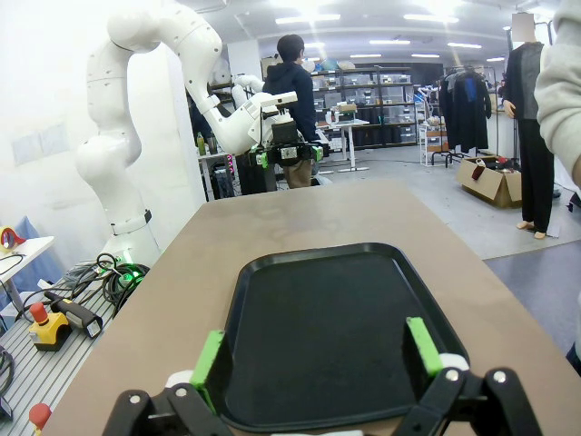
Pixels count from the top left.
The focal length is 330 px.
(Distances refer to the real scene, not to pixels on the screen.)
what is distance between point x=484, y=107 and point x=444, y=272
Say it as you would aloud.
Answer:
Four hundred three centimetres
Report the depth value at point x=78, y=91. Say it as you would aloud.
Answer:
One hundred seventy centimetres
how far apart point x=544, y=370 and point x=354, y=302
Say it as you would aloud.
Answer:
Twenty-four centimetres
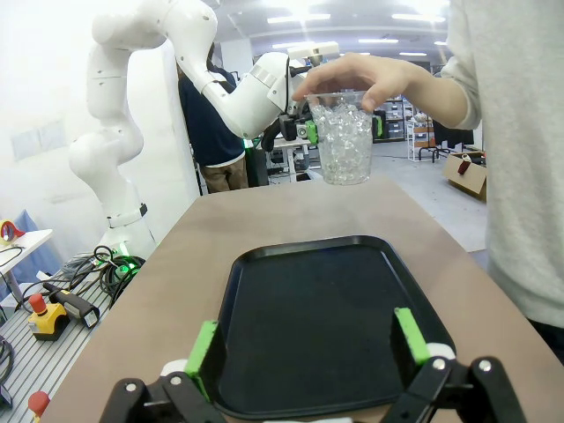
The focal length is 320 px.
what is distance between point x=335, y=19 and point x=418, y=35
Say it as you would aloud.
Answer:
One hundred eighty-four centimetres
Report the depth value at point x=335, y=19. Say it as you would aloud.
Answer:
Four hundred sixty-six centimetres
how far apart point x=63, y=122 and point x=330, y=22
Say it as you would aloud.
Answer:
Four hundred seventy-six centimetres
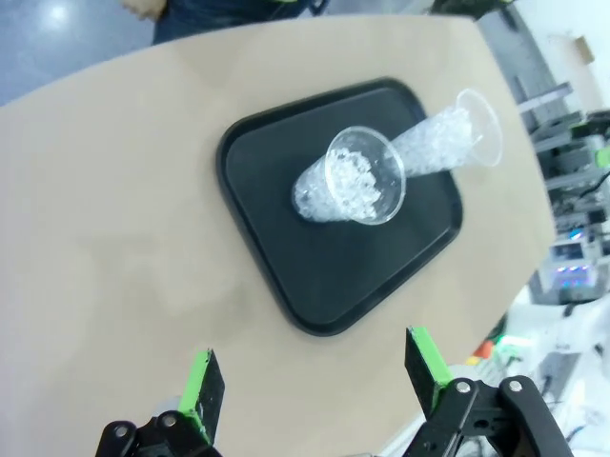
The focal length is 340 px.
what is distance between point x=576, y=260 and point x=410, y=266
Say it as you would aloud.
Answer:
Two hundred forty-two centimetres
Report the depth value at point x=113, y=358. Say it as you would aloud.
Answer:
Thirty centimetres
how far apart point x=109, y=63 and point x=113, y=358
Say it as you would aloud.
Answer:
Thirty-two centimetres
